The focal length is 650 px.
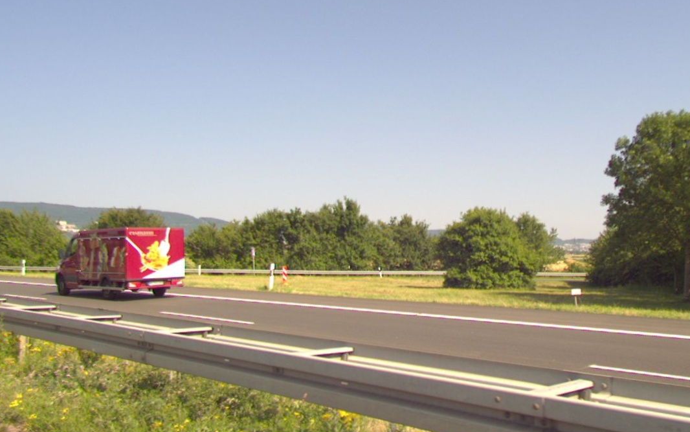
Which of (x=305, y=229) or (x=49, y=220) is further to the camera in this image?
(x=49, y=220)

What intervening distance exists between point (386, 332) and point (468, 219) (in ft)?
118

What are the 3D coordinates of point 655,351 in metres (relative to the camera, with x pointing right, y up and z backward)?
(4.84, -2.05, -9.58)

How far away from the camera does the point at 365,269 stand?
244 ft

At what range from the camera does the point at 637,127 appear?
2898 cm

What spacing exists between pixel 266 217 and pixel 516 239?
3516 centimetres

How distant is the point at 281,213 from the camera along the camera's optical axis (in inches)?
2947

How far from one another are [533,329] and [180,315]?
9.31 m

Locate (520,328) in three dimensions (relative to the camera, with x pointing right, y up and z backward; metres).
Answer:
(3.59, -2.23, -12.90)

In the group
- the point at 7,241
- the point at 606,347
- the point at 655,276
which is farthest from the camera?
the point at 7,241

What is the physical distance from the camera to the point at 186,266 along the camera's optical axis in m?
20.2

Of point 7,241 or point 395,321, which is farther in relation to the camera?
point 7,241

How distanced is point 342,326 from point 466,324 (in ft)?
8.79

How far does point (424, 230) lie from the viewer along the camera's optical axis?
250ft

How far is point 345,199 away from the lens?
73905mm

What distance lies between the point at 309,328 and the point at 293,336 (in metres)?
1.22

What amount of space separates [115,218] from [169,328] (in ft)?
209

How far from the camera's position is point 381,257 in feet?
248

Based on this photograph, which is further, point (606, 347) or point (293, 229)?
point (293, 229)

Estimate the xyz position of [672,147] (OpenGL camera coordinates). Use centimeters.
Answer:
(1604, 328, -3032)

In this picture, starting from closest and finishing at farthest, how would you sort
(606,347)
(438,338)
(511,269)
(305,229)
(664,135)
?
1. (606,347)
2. (438,338)
3. (664,135)
4. (511,269)
5. (305,229)

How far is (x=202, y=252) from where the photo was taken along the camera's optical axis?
20652 mm

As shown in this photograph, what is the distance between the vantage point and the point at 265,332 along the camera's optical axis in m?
13.3
